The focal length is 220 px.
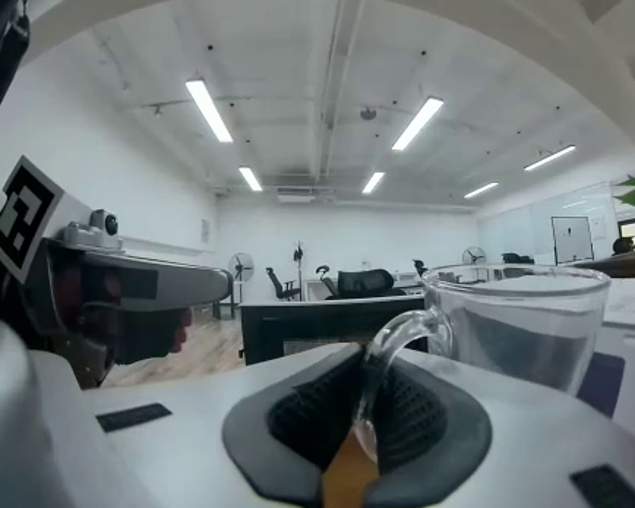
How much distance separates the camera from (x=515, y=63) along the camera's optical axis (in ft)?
5.538

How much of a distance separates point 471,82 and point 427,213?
12.852ft

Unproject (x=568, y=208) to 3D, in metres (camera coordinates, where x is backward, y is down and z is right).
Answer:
(-2.979, -0.914, 5.612)

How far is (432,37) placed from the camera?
174.0 centimetres

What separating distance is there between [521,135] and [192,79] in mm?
6041

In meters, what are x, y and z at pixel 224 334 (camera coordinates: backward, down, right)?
(-3.821, 1.412, -1.654)

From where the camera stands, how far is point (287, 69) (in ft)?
7.948

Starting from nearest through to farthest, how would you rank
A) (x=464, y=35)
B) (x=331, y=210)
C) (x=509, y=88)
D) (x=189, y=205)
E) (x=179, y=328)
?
(x=179, y=328), (x=464, y=35), (x=509, y=88), (x=189, y=205), (x=331, y=210)

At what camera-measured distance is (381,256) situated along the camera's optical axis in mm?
5884

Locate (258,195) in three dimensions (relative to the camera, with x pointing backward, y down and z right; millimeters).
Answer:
(-6211, -1631, -1717)

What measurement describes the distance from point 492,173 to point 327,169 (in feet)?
16.137

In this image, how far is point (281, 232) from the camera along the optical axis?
20.156 feet

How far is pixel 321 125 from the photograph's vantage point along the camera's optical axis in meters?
3.595

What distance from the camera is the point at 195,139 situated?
154.85 inches

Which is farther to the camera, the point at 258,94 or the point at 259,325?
the point at 258,94

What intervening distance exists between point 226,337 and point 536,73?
21.785ft

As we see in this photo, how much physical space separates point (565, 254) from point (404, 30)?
4.815 metres

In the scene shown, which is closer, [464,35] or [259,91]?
[464,35]

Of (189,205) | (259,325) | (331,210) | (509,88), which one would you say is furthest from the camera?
(331,210)

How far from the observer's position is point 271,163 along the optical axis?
16.672 feet

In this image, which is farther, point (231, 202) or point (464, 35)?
point (231, 202)

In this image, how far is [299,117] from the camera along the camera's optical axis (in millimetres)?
3468

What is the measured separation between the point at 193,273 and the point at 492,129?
5.458 metres
